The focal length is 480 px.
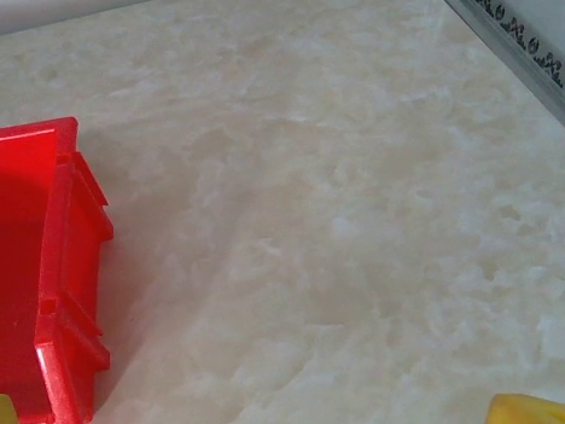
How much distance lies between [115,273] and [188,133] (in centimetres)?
12.9

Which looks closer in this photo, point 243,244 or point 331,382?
point 331,382

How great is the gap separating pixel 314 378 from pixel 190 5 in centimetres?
38.5

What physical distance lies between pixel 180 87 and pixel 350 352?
0.26m

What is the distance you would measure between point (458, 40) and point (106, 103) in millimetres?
308

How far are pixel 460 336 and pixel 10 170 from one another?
11.16 inches

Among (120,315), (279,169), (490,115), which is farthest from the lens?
(490,115)

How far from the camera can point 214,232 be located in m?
0.32

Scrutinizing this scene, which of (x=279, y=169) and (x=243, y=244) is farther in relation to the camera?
(x=279, y=169)

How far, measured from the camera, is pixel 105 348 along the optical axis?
0.27m

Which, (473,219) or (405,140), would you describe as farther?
(405,140)

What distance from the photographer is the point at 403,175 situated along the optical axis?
342mm

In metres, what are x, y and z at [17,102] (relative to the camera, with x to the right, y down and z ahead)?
(-0.230, -0.095, 0.400)

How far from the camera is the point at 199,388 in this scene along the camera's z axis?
255 millimetres

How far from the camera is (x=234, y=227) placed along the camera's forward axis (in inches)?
12.53

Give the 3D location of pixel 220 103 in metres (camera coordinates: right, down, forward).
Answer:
(-0.051, -0.089, 0.392)

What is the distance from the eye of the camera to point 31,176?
28.8cm

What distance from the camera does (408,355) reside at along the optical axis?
0.27 metres

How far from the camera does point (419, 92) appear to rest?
0.39 m

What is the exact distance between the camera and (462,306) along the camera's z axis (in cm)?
28.2

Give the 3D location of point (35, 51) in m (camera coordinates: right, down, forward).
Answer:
(-0.234, -0.152, 0.441)

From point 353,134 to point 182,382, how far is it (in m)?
0.22

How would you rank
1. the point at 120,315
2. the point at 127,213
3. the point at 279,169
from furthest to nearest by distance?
the point at 279,169 > the point at 127,213 > the point at 120,315
